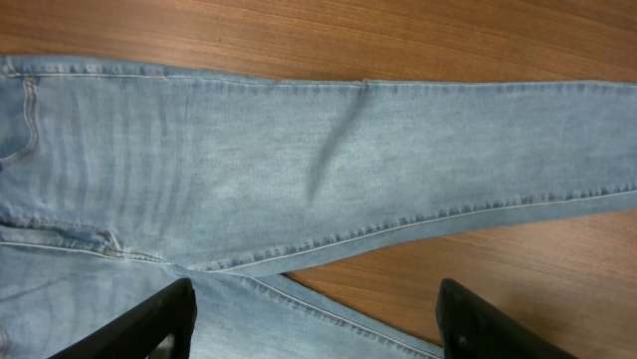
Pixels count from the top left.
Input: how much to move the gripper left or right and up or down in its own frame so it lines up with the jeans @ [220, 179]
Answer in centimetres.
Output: left: 11.3 and down: 8.8
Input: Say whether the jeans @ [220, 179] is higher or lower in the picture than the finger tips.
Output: higher
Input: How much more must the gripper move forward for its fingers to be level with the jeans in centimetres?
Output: 26.1
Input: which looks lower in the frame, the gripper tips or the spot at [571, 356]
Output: the spot at [571, 356]
